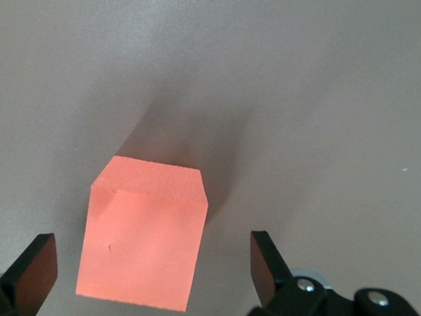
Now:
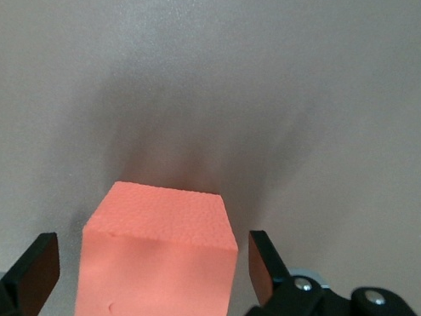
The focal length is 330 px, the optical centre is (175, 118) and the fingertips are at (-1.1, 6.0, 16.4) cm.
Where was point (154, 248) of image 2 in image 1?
[145, 202]
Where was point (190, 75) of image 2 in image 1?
[178, 71]
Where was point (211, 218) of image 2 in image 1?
[190, 184]
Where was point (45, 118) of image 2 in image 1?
[57, 102]
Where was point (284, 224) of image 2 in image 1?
[250, 195]
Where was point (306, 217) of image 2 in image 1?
[269, 190]
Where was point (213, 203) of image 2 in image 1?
[193, 175]
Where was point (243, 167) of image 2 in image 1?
[219, 147]
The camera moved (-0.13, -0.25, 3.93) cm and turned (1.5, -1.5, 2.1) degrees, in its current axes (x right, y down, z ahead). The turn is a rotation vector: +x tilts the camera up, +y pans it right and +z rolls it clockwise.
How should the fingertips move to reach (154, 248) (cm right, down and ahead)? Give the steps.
In image 1: (145, 202)
Lens distortion: small
Without the rotation = (145, 202) rotated by (-1.5, 1.5, -2.1) degrees = (157, 212)
Shift in y = 212 − 248 = -36 px
Pixels from centre = 212 − 118 = 94 px
Depth = (focal length × move down − pixels from centre × move ahead) ÷ shift = (330 × (-0.25) − 94 × 3.93) ÷ (-36) = (-82.5 − 369.42) ÷ (-36) = -451.92 ÷ (-36) = 12.6 cm
Right of the camera = (x − centre x) × depth ÷ focal length = (154 − 175) × 12.6 ÷ 330 = -0.8 cm
Down from the camera = (y − centre y) × depth ÷ focal length = (248 − 118) × 12.6 ÷ 330 = 5.0 cm
From the fingertips = (right, down, depth) − fingertips = (-0.8, 5.0, 12.6) − (-1.1, 6.0, 16.4) = (0.3, -1.0, -3.8) cm
Between the fingers? maybe
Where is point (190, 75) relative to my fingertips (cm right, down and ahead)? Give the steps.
In image 1: (178, 71)
Lens distortion: small
Without the rotation = (178, 71) rotated by (-1.5, 1.5, -2.1) degrees = (185, 80)
Shift in x = 185 − 190 = -5 px, too small to triangulate
Depth ≈ 17.3 cm
Right of the camera = (x − centre x) × depth ÷ focal length = (190 − 175) × 17.3 ÷ 330 = 0.8 cm
Down from the camera = (y − centre y) × depth ÷ focal length = (75 − 118) × 17.3 ÷ 330 = -2.3 cm
From the fingertips = (right, down, depth) − fingertips = (0.8, -2.3, 17.3) − (-1.1, 6.0, 16.4) = (1.9, -8.3, 0.9) cm
Between the fingers? no
